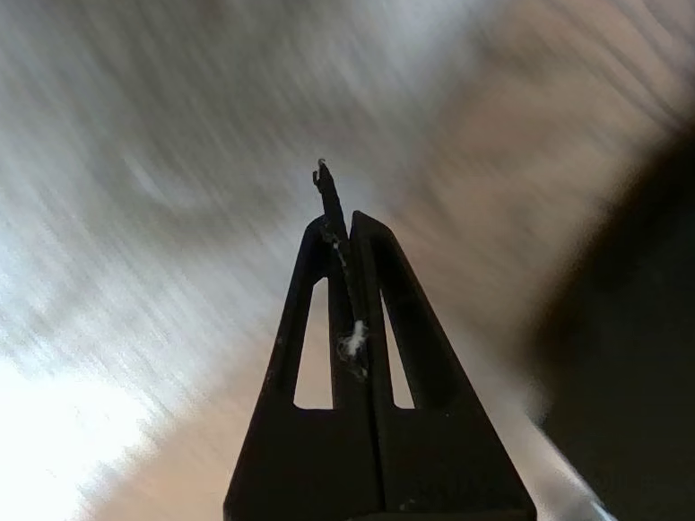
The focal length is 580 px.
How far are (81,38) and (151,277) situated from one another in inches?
2.81

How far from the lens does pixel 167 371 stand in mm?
204

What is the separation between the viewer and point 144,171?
15.2 cm

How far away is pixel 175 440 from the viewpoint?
0.234 meters

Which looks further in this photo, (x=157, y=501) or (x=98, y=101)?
(x=157, y=501)

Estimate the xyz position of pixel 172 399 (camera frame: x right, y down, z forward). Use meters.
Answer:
(-0.067, 0.053, 0.216)

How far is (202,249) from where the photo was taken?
7.10 inches

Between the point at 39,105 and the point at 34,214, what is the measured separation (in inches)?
1.09

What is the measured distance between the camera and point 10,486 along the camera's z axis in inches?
7.79

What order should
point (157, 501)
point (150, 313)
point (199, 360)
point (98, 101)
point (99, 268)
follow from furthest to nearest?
point (157, 501), point (199, 360), point (150, 313), point (99, 268), point (98, 101)

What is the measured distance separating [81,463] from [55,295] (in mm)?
88

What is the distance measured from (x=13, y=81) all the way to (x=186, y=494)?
0.208 meters

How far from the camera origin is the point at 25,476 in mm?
199

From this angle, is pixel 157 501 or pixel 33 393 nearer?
pixel 33 393

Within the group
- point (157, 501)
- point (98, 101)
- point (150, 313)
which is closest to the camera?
point (98, 101)

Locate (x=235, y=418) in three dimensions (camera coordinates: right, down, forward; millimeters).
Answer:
(-49, 69, 248)

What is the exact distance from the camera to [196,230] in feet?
0.573

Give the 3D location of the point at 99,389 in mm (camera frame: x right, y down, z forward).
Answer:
(-85, 44, 191)

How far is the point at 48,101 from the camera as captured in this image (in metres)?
0.128

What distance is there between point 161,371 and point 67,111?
0.103 m

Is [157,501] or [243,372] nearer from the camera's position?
[243,372]

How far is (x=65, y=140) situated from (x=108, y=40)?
2.6cm

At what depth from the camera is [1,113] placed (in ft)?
0.402
